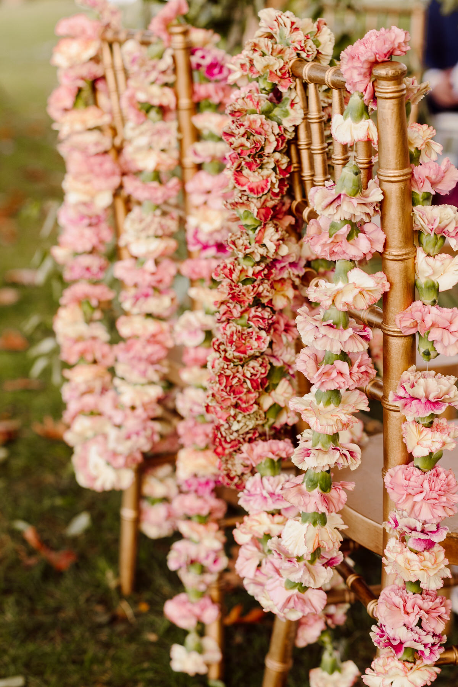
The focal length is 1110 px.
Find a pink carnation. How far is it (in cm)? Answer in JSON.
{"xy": [371, 57], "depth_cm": 92.6}
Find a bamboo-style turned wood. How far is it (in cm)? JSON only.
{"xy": [392, 255], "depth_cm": 97.4}
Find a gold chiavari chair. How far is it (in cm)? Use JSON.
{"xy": [121, 212], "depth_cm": 145.5}
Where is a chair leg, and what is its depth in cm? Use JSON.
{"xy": [129, 534], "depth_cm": 154.4}
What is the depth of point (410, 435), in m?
0.99
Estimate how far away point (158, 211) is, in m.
1.34
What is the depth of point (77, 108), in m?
1.41
